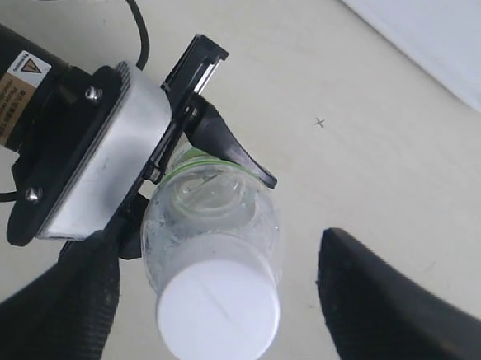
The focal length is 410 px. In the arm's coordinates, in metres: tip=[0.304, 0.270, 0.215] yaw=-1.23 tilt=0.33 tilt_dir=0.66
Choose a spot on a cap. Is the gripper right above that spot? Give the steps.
Cap: at (217, 306)
Where the gripper would land: (224, 245)
Error right in the image ≈ -0.002 m
Error up in the image ≈ -0.017 m
Image right, in the arm's axes = (cos(yaw), sin(yaw)) = (cos(-1.23), sin(-1.23)) = (0.334, -0.942)
Image up, in the arm's axes = (-sin(yaw), cos(yaw)) = (0.942, 0.334)
Move = error right × image right + error up × image up = -0.002 × (0.334, -0.942) + (-0.017) × (0.942, 0.334) = (-0.017, -0.004) m
New position = tip + move = (0.304, 0.270) + (-0.017, -0.004) = (0.287, 0.266) m
Length of the move = √((-0.017)² + (-0.004)²) = 0.017 m
Lined up (within 0.02 m)? 0.017 < 0.02, so yes
